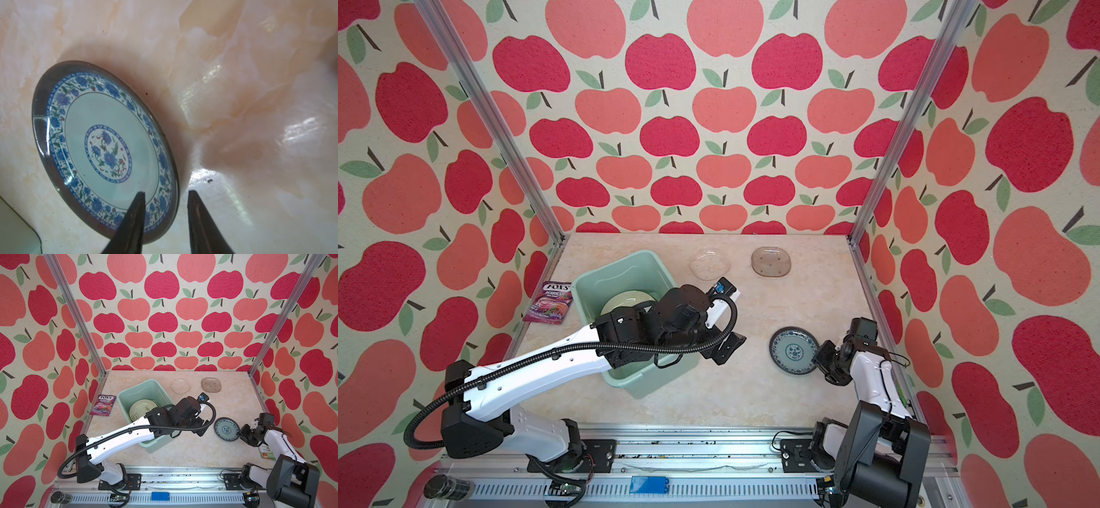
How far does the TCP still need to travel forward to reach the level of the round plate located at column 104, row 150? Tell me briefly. Close to 4.3 centimeters.
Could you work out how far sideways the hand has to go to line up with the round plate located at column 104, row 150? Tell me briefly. I'd say 5.1 centimeters to the left.
